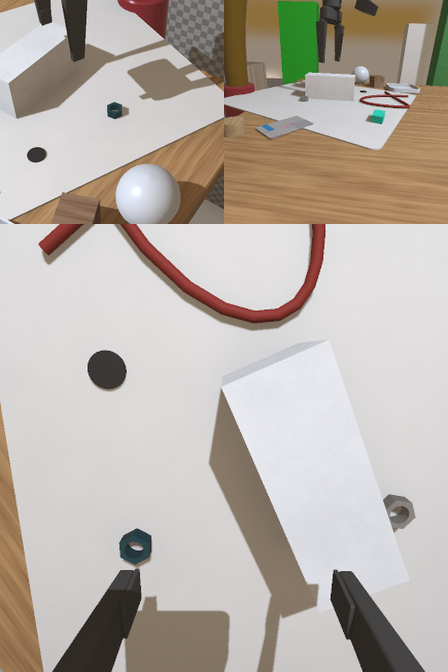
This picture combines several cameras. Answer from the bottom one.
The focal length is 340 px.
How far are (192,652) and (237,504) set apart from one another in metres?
0.129

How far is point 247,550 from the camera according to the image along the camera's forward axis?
0.241 meters

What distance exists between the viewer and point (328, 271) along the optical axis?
19.1 centimetres

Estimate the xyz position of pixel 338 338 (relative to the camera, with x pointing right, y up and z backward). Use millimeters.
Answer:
(68, 65, -201)

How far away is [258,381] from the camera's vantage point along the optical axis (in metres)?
0.147

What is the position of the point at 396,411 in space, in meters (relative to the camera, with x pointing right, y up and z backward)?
(0.109, 0.023, -0.213)

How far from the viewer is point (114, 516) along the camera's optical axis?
23.5 cm

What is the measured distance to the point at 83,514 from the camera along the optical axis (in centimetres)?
23.4

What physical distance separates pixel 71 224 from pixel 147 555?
0.648 ft

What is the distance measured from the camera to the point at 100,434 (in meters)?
0.219

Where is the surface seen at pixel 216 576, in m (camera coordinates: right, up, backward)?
(-0.005, -0.093, -0.247)

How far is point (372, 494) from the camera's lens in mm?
161

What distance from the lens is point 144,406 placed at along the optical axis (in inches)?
8.41

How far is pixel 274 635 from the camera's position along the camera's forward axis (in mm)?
261

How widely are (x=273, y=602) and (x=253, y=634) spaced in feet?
0.107
